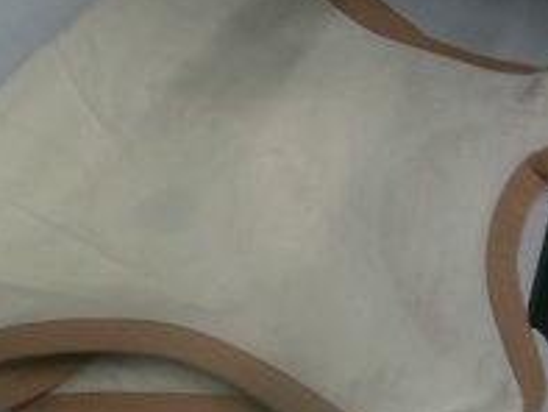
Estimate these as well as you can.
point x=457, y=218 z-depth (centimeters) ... 24.4
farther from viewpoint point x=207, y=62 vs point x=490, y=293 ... point x=207, y=62
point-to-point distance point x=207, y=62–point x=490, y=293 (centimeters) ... 15.5
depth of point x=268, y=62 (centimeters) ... 28.7
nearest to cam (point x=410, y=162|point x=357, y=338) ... point x=357, y=338
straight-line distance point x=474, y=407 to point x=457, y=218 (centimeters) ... 7.4
